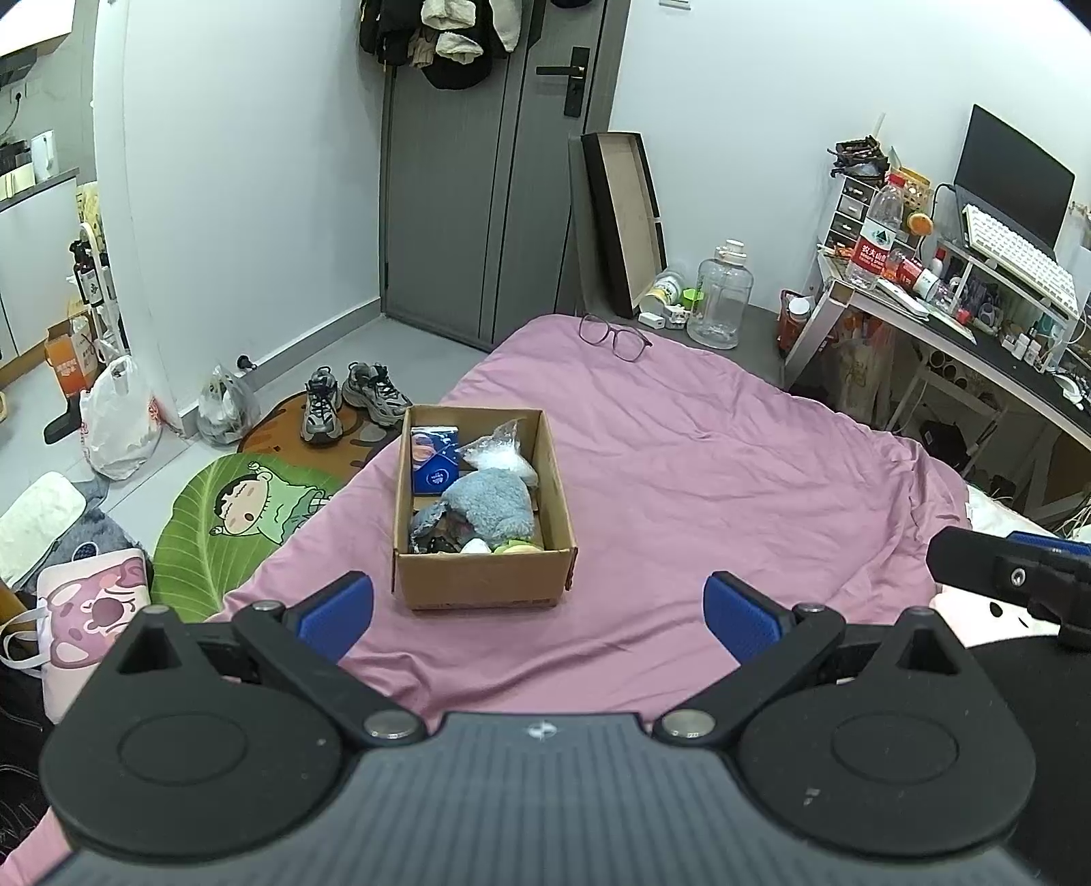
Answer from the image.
(1) Next, the distance between the cardboard box at 434,579 and the blue tissue pack at 434,453. Use cm.
Solution: 16.2
(2) Depth reading at the grey plush at 494,499, in cm?
Solution: 48.3
(3) From this photo, how wide is the grey plush at 494,499, in cm?
Solution: 8.8
(4) Which is closer to the camera if you compare the cardboard box at 434,579 and the pink cloth?
Solution: cardboard box
